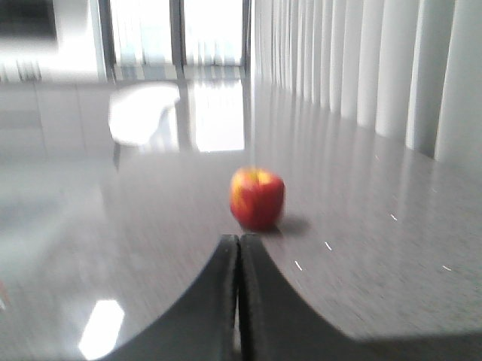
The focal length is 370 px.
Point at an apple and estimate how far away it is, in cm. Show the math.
Location: (257, 197)
Endpoints: (257, 168), (257, 229)
Size in pixels = 229 − 168 = 61 px
Actual size ≈ 7.8 cm
Depth = focal length × actual size / size in pixels = 370 × 7.8 / 61 = 47.3 cm
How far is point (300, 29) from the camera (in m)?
1.637
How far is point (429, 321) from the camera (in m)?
0.305
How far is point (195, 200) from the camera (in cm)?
55.2
